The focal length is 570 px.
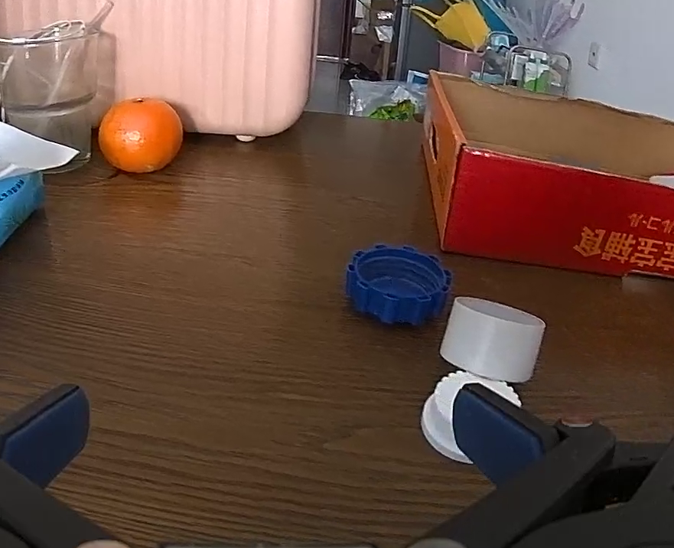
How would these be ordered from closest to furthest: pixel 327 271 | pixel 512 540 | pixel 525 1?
pixel 512 540 → pixel 327 271 → pixel 525 1

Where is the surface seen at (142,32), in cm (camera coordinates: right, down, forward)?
(-15.2, -19.3, 40.9)

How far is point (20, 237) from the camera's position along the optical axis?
0.309 metres

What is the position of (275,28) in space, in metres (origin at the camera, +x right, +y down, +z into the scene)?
(-0.045, -0.190, 0.416)

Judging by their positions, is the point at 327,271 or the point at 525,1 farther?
the point at 525,1

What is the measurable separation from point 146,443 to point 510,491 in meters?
0.159

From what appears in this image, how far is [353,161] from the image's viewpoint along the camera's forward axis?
46.5 centimetres

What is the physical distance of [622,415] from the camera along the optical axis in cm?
23.7

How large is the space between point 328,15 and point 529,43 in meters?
2.640

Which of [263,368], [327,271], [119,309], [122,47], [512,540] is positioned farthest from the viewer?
[122,47]

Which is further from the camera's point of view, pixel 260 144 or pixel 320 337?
pixel 260 144

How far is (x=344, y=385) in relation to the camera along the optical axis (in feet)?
0.791

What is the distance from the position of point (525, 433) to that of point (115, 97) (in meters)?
0.436

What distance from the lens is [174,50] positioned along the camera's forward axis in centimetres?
41.9

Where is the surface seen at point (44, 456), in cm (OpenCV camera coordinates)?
(-6.0, 3.9, 10.4)

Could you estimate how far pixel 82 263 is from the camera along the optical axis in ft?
0.967

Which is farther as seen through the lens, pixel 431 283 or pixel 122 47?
pixel 122 47

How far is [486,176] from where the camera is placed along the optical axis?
1.037 ft

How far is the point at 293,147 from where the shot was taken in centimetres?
47.6

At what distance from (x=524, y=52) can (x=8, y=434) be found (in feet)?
6.869

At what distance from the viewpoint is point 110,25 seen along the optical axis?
0.403 metres

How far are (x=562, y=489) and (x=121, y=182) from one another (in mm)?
376

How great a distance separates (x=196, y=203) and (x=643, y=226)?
0.956ft
